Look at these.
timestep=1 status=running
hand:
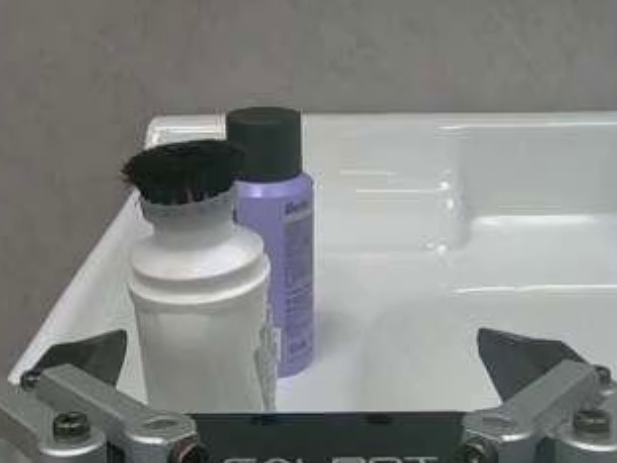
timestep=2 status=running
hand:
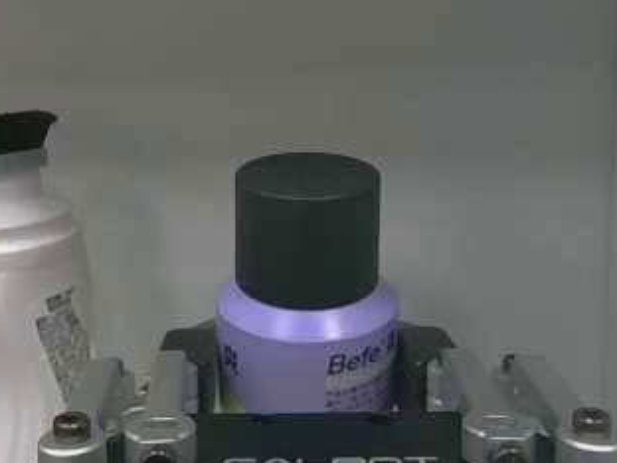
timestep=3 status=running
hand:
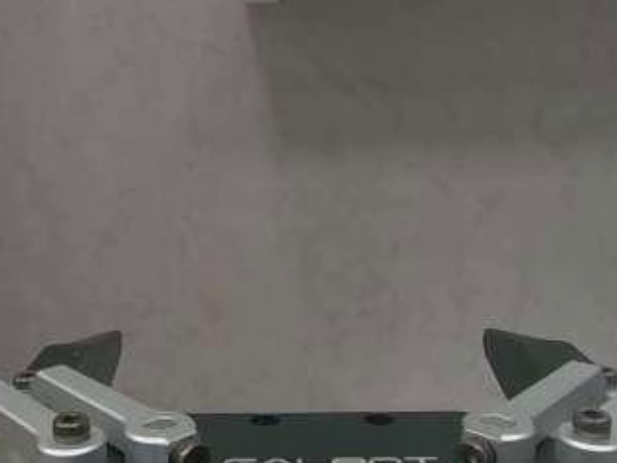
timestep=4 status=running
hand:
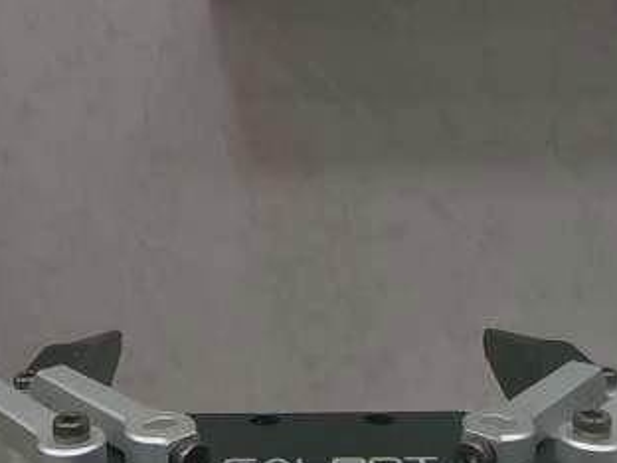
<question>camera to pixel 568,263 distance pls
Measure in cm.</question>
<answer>53.3 centimeters</answer>
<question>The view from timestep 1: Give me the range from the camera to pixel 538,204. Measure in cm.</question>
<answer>51.8 centimeters</answer>
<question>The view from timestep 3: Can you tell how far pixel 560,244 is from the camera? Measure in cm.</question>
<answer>63.0 centimeters</answer>
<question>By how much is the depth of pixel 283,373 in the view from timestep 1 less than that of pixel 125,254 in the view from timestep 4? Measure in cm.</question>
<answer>23.5 centimeters</answer>
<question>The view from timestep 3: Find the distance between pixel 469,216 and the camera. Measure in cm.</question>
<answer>63.9 centimeters</answer>
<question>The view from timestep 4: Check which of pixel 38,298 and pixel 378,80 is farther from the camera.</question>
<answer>pixel 38,298</answer>
